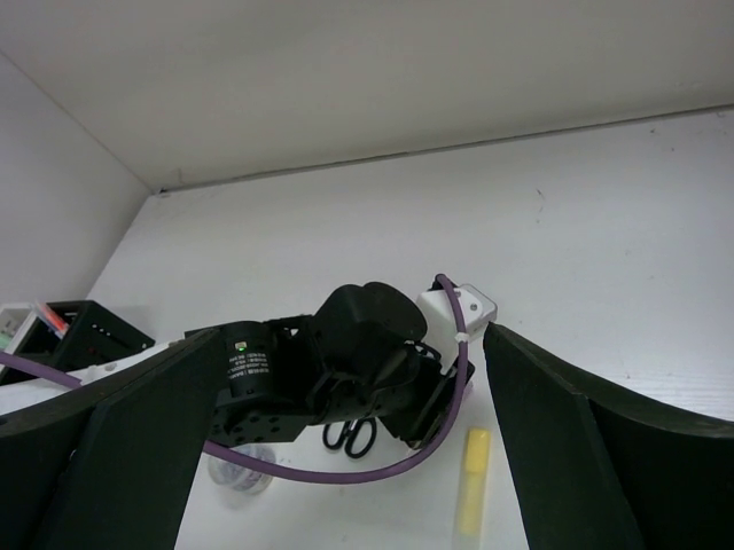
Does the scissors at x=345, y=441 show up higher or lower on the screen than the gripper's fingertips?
Lower.
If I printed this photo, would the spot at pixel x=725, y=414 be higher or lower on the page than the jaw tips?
Lower.
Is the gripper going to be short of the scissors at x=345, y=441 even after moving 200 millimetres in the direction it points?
No.
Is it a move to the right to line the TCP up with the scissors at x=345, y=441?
No.
